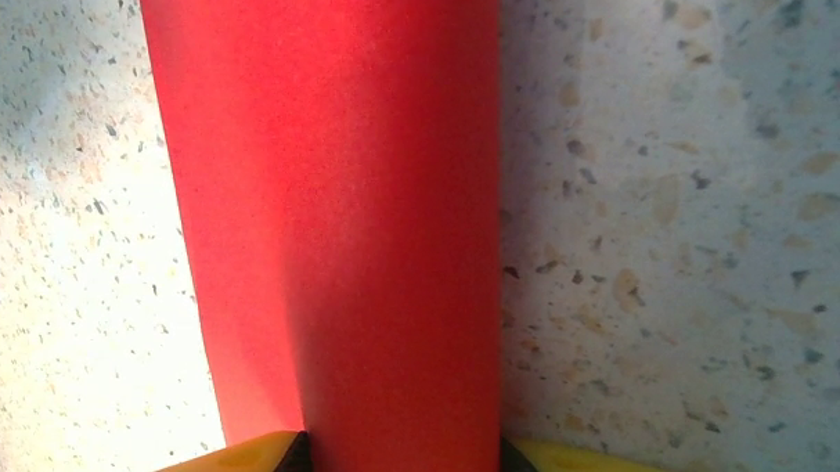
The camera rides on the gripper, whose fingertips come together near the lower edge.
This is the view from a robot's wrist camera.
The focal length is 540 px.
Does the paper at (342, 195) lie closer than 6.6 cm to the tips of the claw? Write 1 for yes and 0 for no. 1
